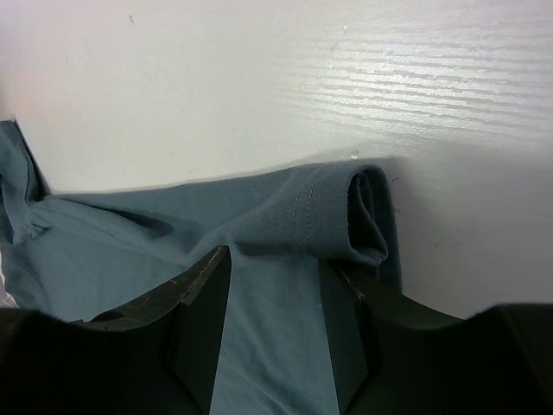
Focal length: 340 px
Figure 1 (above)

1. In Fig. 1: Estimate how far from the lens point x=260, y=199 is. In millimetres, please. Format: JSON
{"answer_mm": 165}
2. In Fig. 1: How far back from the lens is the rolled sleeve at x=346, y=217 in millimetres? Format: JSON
{"answer_mm": 115}
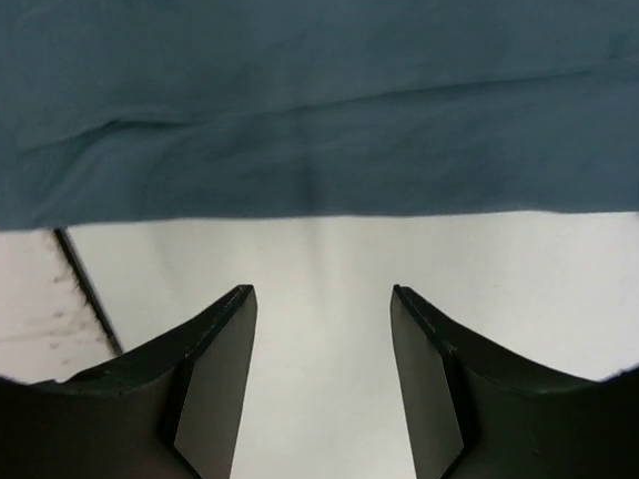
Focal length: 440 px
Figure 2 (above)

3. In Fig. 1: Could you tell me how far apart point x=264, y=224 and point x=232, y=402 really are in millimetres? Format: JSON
{"answer_mm": 168}
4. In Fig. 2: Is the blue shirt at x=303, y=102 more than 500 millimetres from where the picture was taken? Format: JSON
{"answer": false}
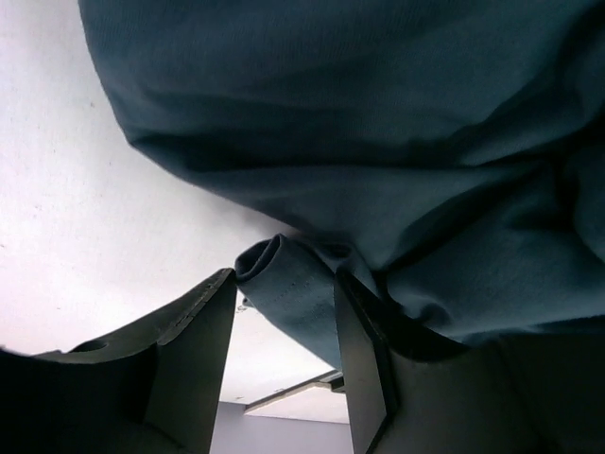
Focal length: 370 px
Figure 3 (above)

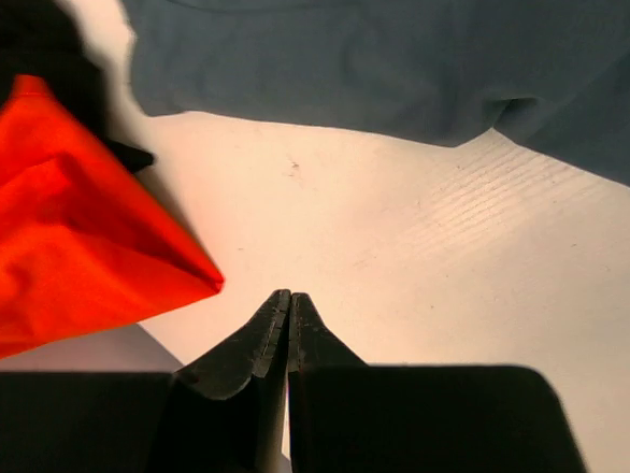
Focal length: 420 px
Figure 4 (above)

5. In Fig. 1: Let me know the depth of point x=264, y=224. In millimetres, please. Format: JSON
{"answer_mm": 148}
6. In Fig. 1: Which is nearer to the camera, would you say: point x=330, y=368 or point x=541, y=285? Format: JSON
{"answer": "point x=541, y=285"}
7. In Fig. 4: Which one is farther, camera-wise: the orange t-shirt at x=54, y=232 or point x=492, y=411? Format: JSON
{"answer": "orange t-shirt at x=54, y=232"}
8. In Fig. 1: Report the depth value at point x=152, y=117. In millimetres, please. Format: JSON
{"answer_mm": 209}
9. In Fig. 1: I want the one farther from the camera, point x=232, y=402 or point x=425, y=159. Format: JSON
{"answer": "point x=232, y=402"}
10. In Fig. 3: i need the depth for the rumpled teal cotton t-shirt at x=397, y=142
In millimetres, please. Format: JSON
{"answer_mm": 119}
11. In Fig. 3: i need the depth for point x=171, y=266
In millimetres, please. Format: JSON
{"answer_mm": 196}
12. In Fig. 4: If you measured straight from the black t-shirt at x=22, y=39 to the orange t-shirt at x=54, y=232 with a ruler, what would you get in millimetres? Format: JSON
{"answer_mm": 133}
